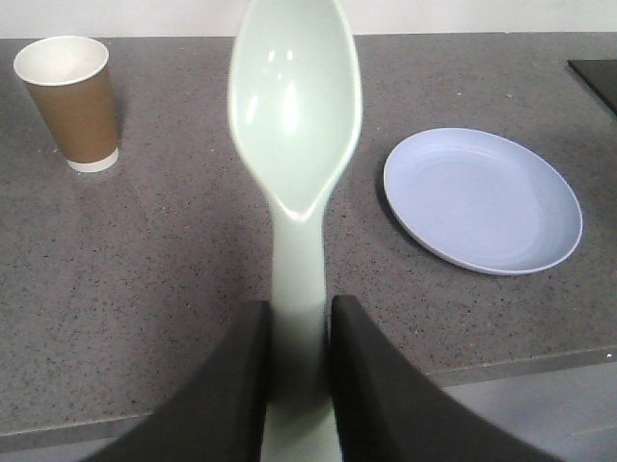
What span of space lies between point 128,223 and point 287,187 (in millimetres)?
436

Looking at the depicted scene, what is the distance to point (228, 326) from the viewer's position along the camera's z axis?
0.45 metres

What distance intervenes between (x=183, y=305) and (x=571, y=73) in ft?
2.43

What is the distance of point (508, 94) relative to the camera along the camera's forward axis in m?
0.75

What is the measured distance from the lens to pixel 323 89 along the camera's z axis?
0.416 ft

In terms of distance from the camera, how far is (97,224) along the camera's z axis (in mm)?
517

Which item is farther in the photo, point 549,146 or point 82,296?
point 549,146

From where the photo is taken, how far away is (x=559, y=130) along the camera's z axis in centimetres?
69.6

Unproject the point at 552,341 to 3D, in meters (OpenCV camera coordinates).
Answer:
(0.249, 0.128, 0.466)

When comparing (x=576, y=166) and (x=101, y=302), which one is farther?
(x=576, y=166)

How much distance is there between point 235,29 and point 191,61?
9.3 cm

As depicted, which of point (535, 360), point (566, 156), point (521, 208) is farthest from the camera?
point (566, 156)

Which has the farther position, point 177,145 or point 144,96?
point 144,96

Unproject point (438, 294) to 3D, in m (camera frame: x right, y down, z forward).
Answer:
(0.145, 0.087, 0.492)

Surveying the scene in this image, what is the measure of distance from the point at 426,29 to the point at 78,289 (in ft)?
2.35

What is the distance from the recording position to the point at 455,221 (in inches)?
21.69

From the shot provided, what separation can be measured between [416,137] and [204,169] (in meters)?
0.27

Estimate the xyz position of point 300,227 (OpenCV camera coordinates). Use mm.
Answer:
(1, 5, 122)

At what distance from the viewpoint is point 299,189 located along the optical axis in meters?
0.12

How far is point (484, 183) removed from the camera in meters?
0.60

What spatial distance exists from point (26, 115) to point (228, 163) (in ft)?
0.92

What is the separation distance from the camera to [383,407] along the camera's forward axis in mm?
72

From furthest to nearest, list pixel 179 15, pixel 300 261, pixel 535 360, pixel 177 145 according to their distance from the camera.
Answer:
pixel 179 15
pixel 177 145
pixel 535 360
pixel 300 261
